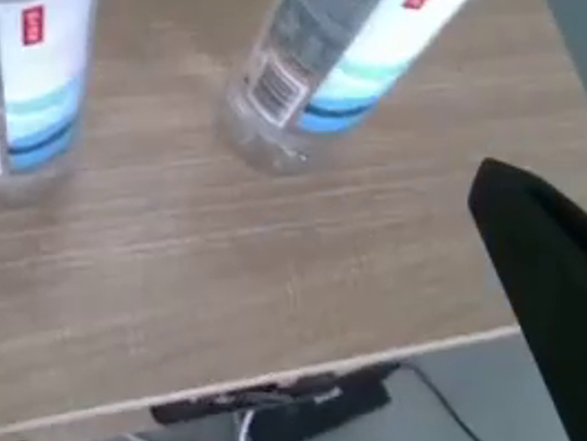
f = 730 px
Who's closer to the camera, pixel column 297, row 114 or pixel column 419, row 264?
pixel column 297, row 114

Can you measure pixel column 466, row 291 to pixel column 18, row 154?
21.5 centimetres

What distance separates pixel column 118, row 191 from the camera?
31.9 centimetres

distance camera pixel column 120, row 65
34.0 centimetres

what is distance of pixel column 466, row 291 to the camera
36.2 centimetres

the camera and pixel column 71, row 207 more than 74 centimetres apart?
nope

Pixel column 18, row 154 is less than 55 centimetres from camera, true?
yep

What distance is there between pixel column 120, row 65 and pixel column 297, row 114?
9.2 centimetres

